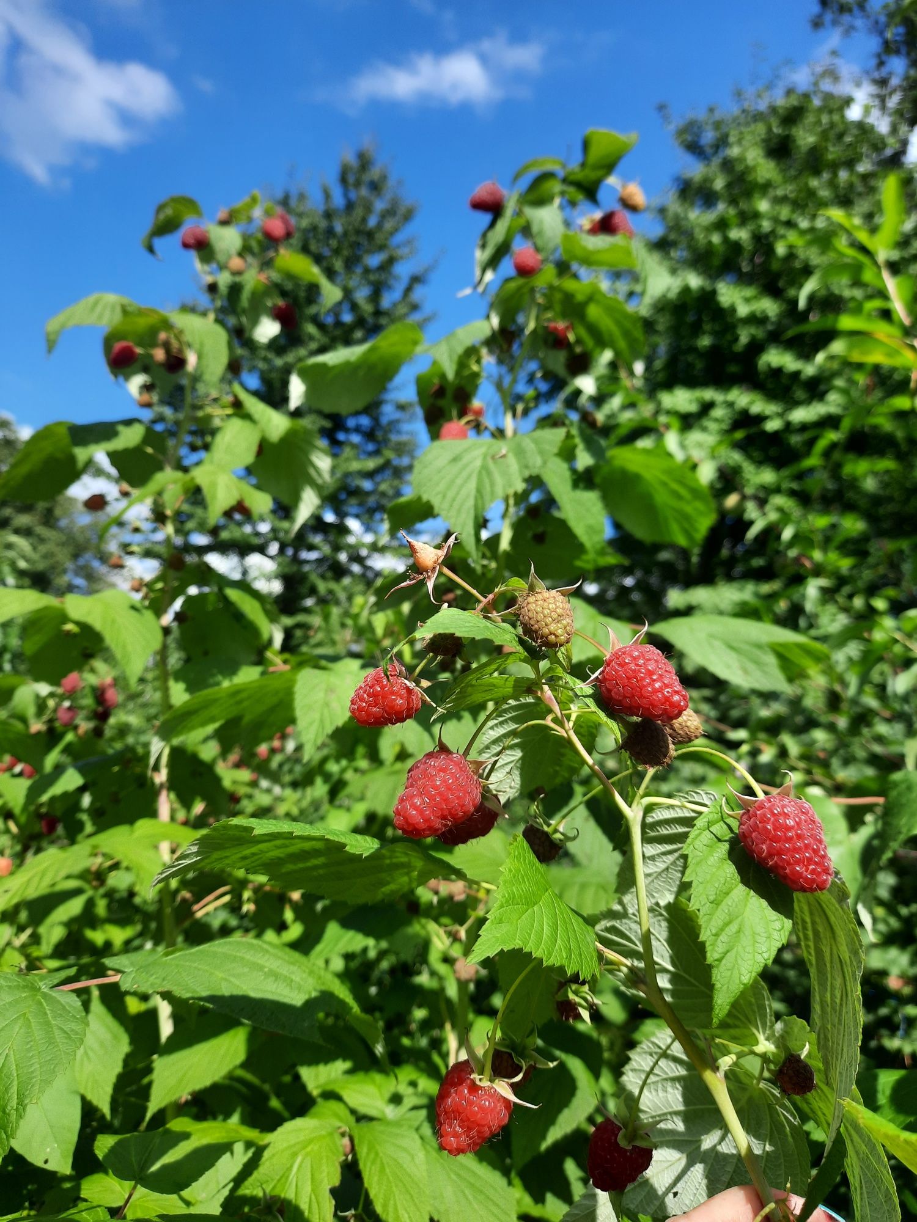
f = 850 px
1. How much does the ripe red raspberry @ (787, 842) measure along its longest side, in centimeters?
about 2.1 cm
